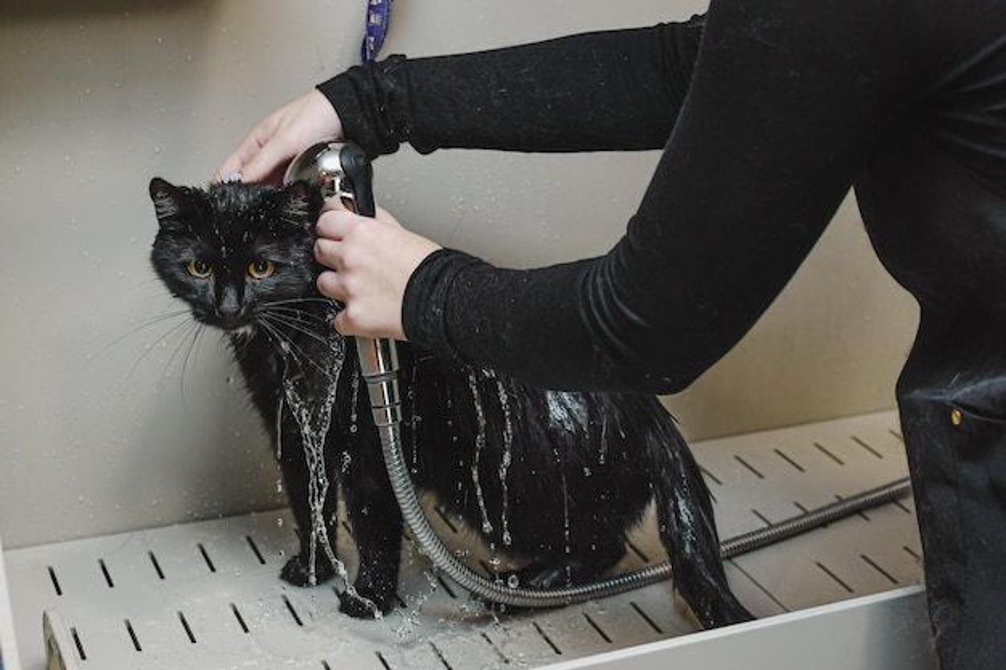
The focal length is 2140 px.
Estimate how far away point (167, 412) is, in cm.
147.9
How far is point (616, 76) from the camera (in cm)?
124.0
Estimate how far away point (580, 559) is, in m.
1.403
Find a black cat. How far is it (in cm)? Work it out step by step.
Location: (449, 420)
Edges: (155, 251), (748, 612)
Apparent size = sqrt((748 - 155)**2 + (612 - 251)**2) = 694 px
Actual size ~ 44.0 cm
Distance = focal length * actual size / apparent size = 2140 * 44.0 / 694 = 135.7 cm
